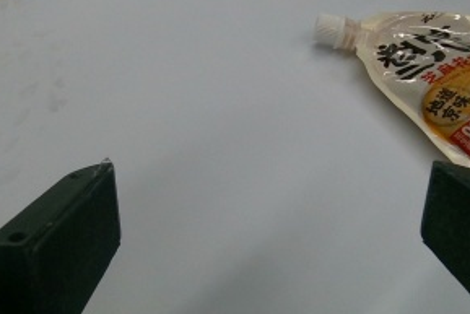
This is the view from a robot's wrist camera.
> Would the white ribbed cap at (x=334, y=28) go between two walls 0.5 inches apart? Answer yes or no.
no
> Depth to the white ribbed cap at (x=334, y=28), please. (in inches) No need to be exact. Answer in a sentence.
Looking through the camera, the white ribbed cap at (x=334, y=28) is about 9 inches away.
